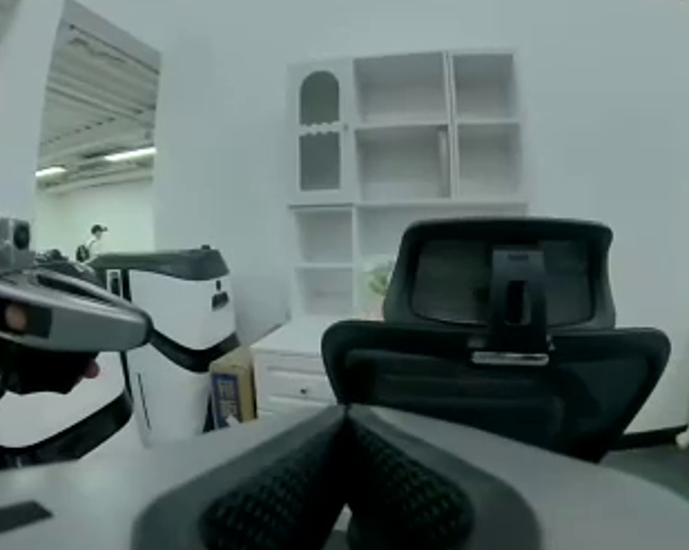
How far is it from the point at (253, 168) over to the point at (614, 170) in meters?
1.76m
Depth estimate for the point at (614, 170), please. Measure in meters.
1.22m
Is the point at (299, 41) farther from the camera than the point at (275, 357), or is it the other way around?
the point at (299, 41)
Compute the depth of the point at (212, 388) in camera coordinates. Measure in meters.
1.19m
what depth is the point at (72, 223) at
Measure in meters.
5.07m
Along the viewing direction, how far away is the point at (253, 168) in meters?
1.66m
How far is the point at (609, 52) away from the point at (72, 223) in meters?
7.31m
